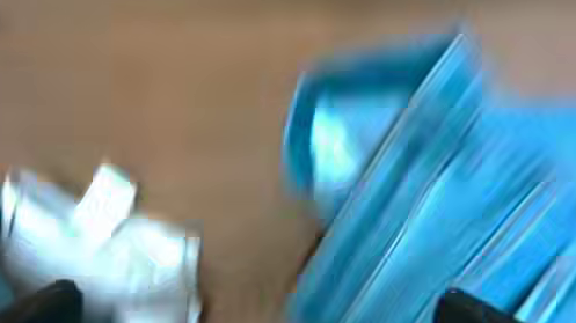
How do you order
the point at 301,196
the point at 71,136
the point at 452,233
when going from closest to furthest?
the point at 452,233 → the point at 301,196 → the point at 71,136

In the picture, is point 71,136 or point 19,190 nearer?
point 19,190

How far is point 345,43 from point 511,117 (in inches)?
5.57

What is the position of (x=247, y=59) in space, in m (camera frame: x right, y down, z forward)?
(-0.038, -0.095, 0.350)

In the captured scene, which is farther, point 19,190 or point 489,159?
point 19,190

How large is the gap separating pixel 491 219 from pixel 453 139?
2.47 inches

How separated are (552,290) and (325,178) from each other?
166 mm

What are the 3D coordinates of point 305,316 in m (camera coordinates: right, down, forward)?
(0.013, 0.116, 0.279)

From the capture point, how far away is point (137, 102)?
14.43 inches

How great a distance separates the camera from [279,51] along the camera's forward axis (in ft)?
1.131

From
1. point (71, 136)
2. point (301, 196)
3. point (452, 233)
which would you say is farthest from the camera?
point (71, 136)

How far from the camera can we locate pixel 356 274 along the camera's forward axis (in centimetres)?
27.7

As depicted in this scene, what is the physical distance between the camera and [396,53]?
12.56 inches

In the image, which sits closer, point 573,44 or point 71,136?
point 573,44

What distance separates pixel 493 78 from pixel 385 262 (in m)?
0.162

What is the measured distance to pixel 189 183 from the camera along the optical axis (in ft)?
1.082

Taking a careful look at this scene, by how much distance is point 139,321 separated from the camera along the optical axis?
24.7 centimetres

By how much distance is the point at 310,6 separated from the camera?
0.345 metres

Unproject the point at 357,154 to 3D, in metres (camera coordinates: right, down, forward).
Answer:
(0.054, -0.005, 0.303)

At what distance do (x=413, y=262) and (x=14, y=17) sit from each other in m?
0.507

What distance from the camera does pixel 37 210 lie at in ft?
1.007

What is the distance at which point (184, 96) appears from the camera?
356 mm

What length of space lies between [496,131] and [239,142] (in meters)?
0.200
